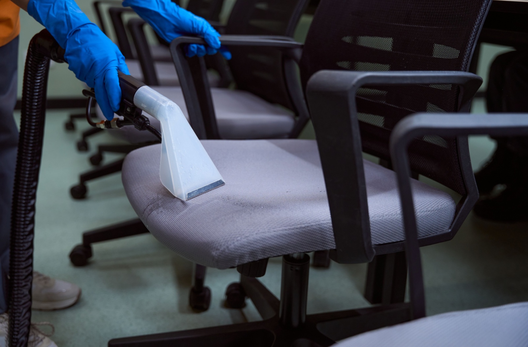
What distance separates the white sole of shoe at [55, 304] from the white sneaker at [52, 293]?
approx. 2.8 cm
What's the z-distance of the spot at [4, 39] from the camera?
approx. 137.3 cm
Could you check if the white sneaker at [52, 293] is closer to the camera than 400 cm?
yes
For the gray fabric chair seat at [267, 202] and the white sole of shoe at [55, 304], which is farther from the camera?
the white sole of shoe
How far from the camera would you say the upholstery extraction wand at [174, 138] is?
approx. 108.0 cm
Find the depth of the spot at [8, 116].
approx. 142.5 cm
